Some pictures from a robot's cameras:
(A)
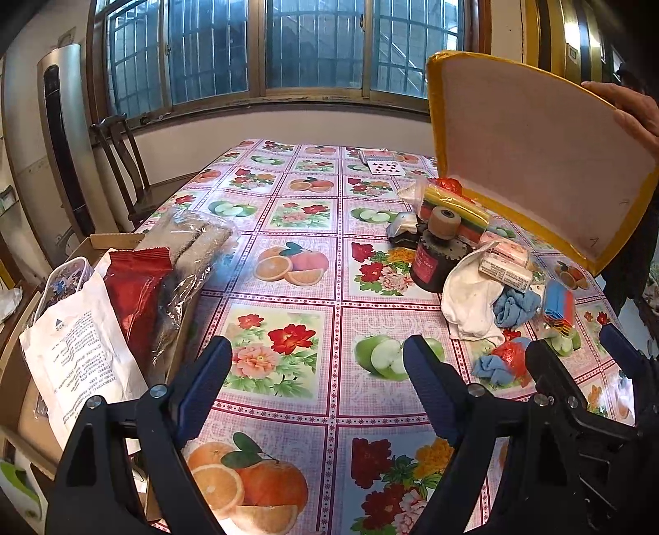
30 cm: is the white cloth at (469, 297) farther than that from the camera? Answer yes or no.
No
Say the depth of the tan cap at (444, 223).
About 22.5 cm.
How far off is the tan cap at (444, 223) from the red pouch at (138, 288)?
I get 28.1 cm.
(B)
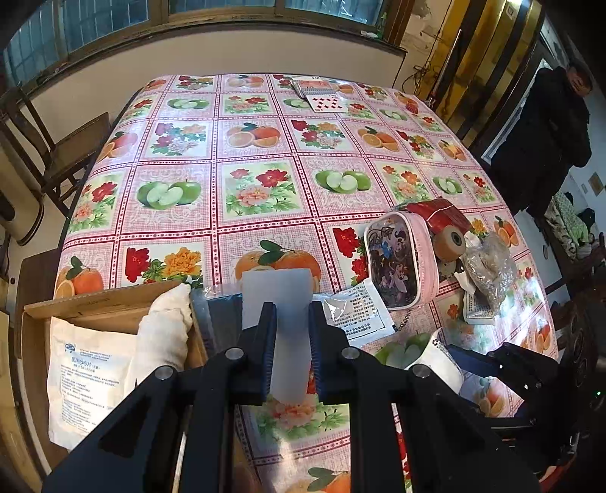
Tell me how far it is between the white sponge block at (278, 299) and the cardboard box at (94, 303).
18.2 cm
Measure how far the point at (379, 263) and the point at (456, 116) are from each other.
Around 150.5 cm, point to point.
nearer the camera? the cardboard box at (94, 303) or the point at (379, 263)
The closer one is the cardboard box at (94, 303).
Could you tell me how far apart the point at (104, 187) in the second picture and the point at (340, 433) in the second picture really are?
It comes to 40.6 cm.
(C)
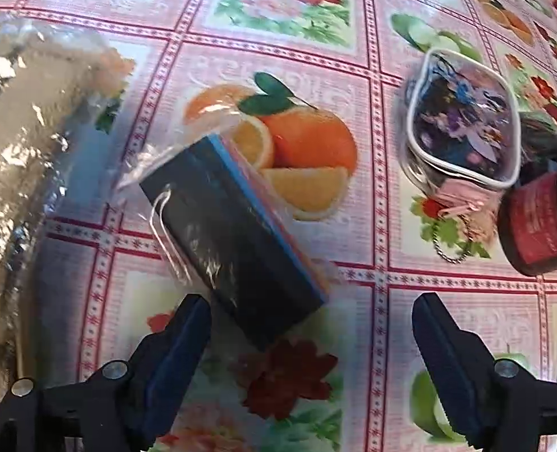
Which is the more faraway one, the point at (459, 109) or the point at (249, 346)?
The point at (459, 109), I'd say.
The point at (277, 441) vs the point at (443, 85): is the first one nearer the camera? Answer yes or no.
Yes
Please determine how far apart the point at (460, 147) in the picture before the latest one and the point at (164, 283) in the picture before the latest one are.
It comes to 70.4 cm.
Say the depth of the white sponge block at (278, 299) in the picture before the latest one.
Its depth is about 11.4 cm.
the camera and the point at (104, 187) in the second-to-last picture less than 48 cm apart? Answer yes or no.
Yes
